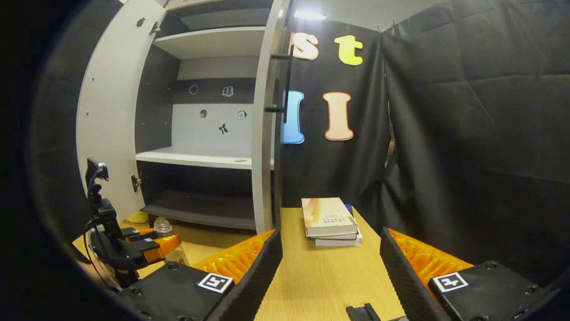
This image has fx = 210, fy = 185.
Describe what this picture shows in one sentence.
A gripper with orange fingers is over a wooden surface with a small stack of books, beside a cabinet with shelves and in front of dark curtains with colourful letters on them.
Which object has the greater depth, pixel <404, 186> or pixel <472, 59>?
pixel <404, 186>
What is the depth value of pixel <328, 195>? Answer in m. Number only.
1.143
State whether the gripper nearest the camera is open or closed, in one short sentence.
The gripper is open.
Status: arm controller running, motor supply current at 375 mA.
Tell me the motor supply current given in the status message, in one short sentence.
The motor supply current is 375 mA.
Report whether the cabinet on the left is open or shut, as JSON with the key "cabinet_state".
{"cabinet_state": "open"}
